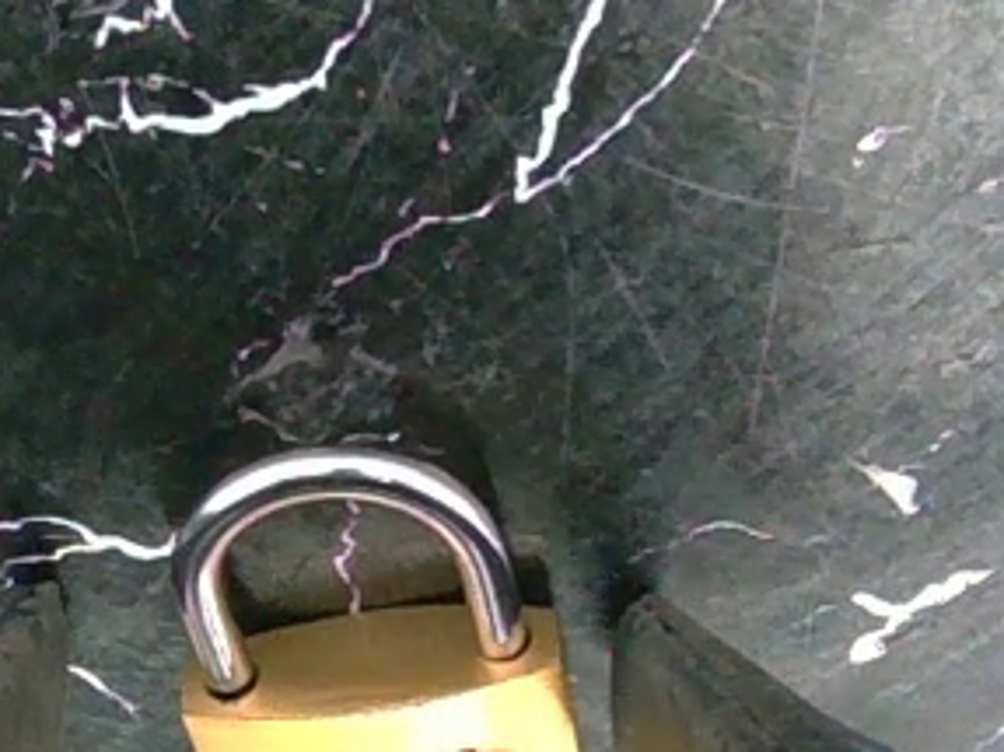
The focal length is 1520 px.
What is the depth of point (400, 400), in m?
0.131
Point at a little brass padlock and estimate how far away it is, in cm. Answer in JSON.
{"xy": [376, 722], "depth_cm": 14.2}
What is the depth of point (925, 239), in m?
0.120
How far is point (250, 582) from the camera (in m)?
0.146
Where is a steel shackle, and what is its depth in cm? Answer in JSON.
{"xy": [334, 470], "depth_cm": 13.4}
